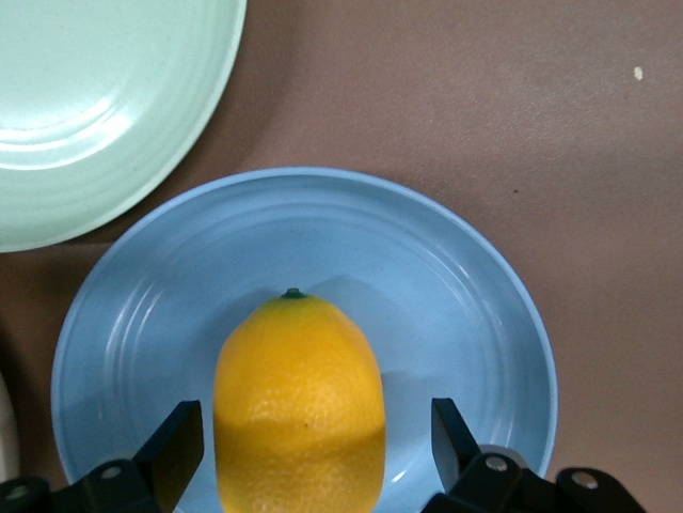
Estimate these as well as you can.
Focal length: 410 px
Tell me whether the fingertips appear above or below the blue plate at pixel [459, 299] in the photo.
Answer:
below
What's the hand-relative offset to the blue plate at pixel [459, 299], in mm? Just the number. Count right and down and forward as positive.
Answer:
+56, -43, +3
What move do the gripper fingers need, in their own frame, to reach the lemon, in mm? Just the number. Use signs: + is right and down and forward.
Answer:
-3, -21, -40
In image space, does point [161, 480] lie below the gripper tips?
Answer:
yes
